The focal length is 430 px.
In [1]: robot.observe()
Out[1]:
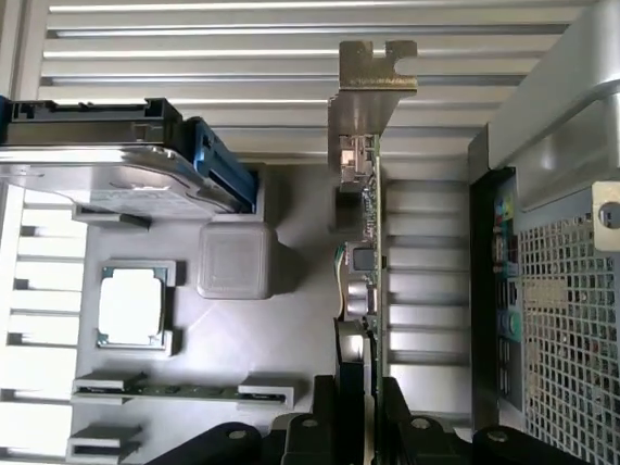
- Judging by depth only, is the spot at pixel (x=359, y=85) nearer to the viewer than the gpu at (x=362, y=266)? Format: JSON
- {"estimate": true}
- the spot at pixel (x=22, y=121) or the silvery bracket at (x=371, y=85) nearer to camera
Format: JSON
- {"estimate": "silvery bracket at (x=371, y=85)"}
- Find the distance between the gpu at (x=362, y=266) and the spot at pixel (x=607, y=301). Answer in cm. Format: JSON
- {"estimate_cm": 9.2}
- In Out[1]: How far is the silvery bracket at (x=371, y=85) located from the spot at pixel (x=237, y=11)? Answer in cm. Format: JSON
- {"estimate_cm": 27.2}
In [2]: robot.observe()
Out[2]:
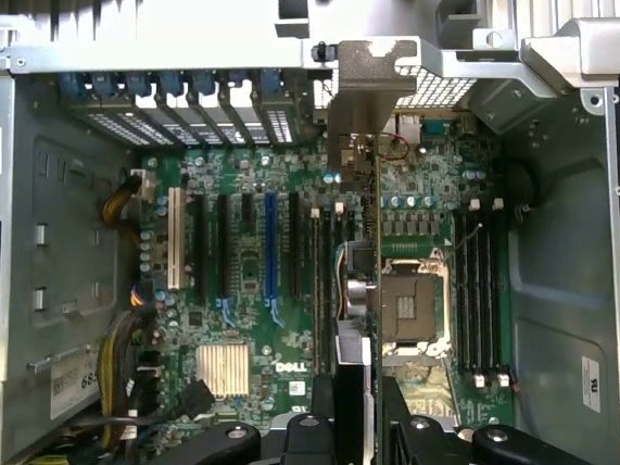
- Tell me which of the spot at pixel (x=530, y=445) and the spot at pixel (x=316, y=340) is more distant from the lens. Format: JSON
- {"estimate": "spot at pixel (x=316, y=340)"}
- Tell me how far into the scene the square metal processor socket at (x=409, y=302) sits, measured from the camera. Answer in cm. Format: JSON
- {"estimate_cm": 37.0}
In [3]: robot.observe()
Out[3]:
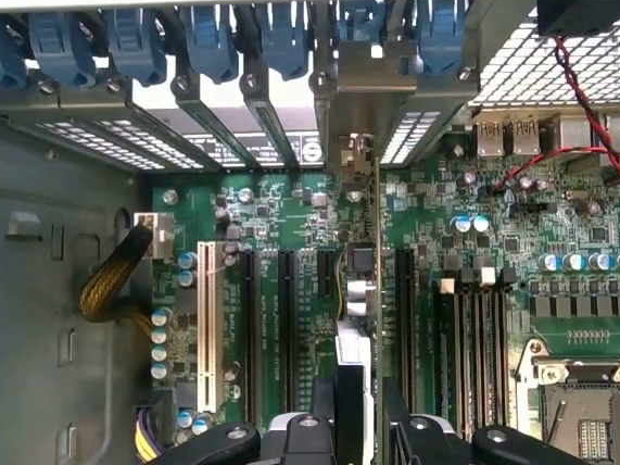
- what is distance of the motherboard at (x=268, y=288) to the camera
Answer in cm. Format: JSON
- {"estimate_cm": 23.2}
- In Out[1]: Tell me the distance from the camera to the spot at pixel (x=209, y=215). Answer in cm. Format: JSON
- {"estimate_cm": 28.5}
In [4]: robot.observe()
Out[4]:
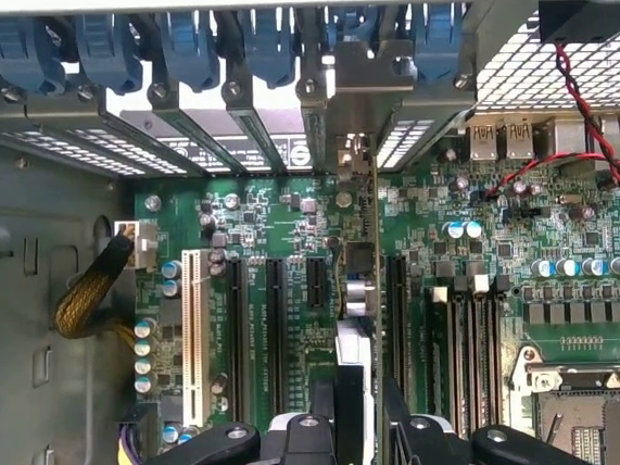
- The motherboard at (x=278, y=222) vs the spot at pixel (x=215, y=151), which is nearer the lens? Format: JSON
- {"estimate": "spot at pixel (x=215, y=151)"}
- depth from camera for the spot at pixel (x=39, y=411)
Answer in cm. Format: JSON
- {"estimate_cm": 16.4}
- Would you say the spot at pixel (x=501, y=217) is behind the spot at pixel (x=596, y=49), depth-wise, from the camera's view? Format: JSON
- {"estimate": true}
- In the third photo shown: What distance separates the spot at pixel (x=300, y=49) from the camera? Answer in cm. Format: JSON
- {"estimate_cm": 11.1}
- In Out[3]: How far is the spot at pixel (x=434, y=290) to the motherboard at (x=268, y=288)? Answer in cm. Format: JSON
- {"estimate_cm": 8.8}
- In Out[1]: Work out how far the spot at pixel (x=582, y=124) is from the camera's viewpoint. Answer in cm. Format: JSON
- {"estimate_cm": 17.0}
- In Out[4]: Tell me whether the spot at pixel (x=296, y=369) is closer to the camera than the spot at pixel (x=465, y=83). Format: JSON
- {"estimate": false}
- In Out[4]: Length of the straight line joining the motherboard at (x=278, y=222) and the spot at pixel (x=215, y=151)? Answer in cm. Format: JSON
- {"estimate_cm": 6.2}
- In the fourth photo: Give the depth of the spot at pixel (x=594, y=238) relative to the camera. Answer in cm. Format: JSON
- {"estimate_cm": 21.8}
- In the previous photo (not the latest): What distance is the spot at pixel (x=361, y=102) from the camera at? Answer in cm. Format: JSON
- {"estimate_cm": 12.7}
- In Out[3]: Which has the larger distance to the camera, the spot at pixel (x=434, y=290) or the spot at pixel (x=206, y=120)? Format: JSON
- {"estimate": "spot at pixel (x=434, y=290)"}
